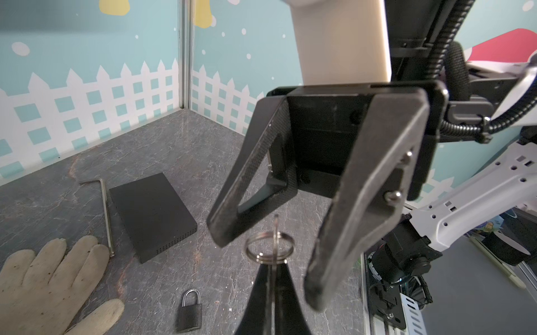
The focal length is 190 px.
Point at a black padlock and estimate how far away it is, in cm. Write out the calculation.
Location: (189, 319)
Endpoints: (179, 310), (201, 311)
Size in pixels = sqrt((201 - 179)^2 + (311 - 310)^2) = 22 px
Real size: about 3.3 cm
Distance from the camera = focal length * real size / size in pixels = 190 * 3.3 / 22 = 28.5 cm
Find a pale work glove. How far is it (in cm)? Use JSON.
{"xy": [73, 276], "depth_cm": 27.5}
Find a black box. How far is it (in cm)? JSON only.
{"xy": [159, 222], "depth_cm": 34.9}
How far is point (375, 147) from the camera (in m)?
0.07
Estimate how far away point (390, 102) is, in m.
0.08
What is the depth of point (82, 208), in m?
0.35
